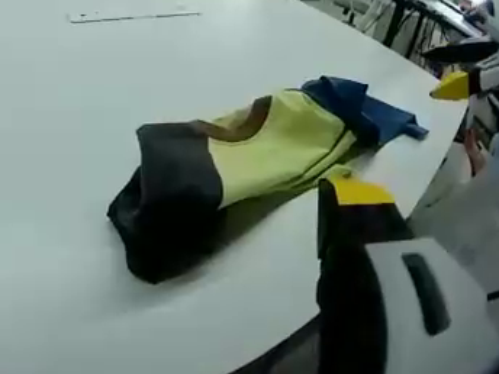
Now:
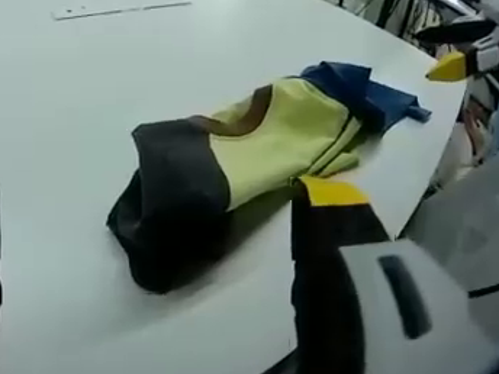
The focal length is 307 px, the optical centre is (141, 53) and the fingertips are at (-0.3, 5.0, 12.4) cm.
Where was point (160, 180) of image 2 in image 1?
[159, 177]
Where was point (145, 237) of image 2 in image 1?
[142, 227]
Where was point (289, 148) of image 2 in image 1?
[284, 156]
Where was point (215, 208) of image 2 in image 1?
[208, 206]
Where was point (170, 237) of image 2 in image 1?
[166, 227]
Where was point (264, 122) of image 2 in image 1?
[262, 130]
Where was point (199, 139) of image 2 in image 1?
[198, 142]
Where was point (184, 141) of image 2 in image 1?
[184, 143]
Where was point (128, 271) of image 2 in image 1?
[124, 260]
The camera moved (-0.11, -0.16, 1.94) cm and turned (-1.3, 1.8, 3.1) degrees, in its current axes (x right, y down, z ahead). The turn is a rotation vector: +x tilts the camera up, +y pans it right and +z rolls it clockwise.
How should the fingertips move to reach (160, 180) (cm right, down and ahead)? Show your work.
In image 1: (159, 177)
Lens distortion: too large to triangulate
Depth by eye ≈ 16.2 cm
Right of the camera ≈ 1.1 cm
Down from the camera ≈ 7.1 cm
From the fingertips = (right, down, depth) - fingertips = (1.1, 7.1, 16.2) - (-0.3, 5.0, 12.4) = (1.4, 2.1, 3.8) cm
If I closed now, would that point be between the fingertips? no
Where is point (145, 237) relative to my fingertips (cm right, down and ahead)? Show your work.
In image 1: (142, 227)
Lens distortion: too large to triangulate
Depth by eye ≈ 14.9 cm
Right of the camera ≈ 0.2 cm
Down from the camera ≈ 10.2 cm
From the fingertips = (right, down, depth) - fingertips = (0.2, 10.2, 14.9) - (-0.3, 5.0, 12.4) = (0.5, 5.2, 2.5) cm
If I closed now, would that point be between the fingertips? no
